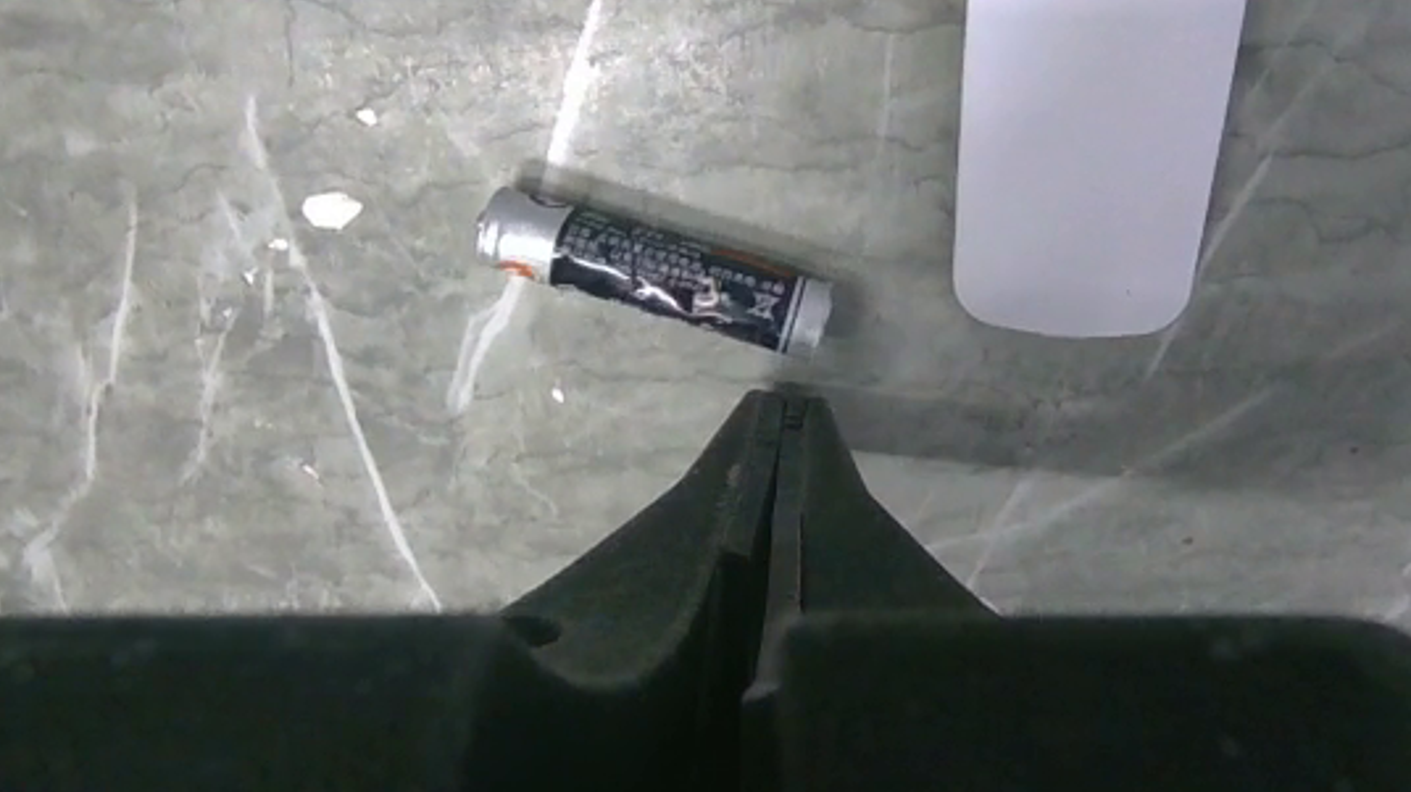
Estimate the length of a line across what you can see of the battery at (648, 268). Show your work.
Physical size ≈ 4.4 cm
Edges: (480, 218), (824, 320)
Size in pixels = √((824 - 480)² + (320 - 218)²) = 359 px
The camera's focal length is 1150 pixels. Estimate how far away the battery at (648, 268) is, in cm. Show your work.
Depth = focal length · physical size / size in pixels = 1150 · 4.4 / 359 = 14.1 cm
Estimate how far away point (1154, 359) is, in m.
0.140
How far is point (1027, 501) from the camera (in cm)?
15.4
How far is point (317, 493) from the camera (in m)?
0.173
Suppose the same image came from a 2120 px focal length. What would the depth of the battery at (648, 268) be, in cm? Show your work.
Depth = focal length · physical size / size in pixels = 2120 · 4.4 / 359 = 26.0 cm
